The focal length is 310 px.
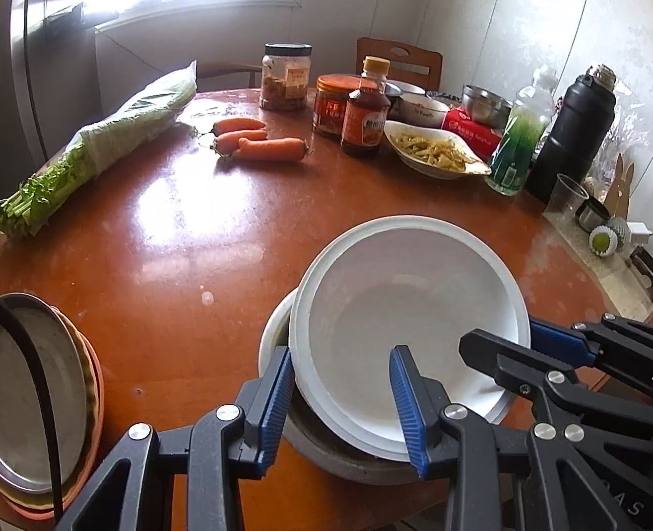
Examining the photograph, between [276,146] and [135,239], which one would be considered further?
[276,146]

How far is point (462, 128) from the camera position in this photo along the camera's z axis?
0.49m

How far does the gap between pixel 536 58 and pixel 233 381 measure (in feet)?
3.94

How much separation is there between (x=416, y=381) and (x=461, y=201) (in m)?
0.37

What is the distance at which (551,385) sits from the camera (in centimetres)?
7.8

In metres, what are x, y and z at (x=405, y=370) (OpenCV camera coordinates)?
(0.027, 0.036, 0.099)

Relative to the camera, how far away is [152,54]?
0.92 metres

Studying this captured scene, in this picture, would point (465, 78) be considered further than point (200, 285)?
Yes

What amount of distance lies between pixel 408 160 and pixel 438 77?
109.7 cm

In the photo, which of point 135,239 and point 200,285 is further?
point 135,239

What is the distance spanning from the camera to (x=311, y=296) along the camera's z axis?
0.13 meters

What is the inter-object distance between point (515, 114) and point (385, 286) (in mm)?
402

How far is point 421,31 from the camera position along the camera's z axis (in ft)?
3.79

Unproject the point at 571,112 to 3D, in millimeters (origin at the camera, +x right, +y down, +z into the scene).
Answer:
(403, -264, 336)

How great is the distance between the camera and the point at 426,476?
0.204ft

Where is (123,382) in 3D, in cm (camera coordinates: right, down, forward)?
(-15.2, 8.4, 17.7)

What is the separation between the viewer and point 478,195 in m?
0.42

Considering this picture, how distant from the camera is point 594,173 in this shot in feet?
1.67

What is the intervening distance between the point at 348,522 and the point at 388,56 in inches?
57.02

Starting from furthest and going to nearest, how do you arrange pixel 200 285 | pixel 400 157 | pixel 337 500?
pixel 400 157, pixel 200 285, pixel 337 500

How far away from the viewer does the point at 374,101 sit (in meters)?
0.38

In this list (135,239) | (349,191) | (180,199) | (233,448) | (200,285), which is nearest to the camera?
(233,448)

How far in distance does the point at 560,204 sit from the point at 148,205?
60.1cm
